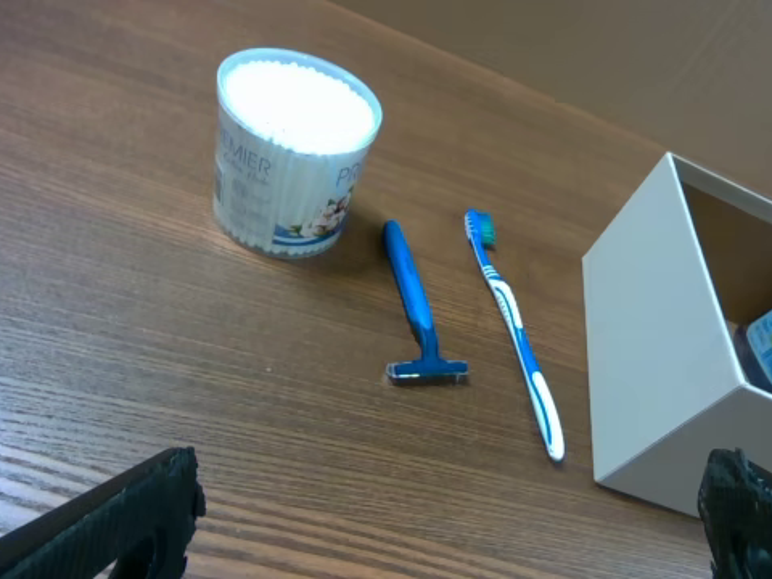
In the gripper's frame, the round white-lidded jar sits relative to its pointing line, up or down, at 3.9 cm up.
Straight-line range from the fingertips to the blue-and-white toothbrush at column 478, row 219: 28.7 cm.
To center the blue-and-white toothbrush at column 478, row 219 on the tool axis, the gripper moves 1.7 cm right and 4.5 cm down.
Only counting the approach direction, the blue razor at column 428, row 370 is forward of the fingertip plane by 15.2 cm.
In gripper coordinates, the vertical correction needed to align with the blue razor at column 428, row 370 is 8.2 cm down.
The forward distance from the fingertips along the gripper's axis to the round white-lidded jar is 19.4 cm.
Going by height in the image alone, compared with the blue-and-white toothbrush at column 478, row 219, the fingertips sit lower.
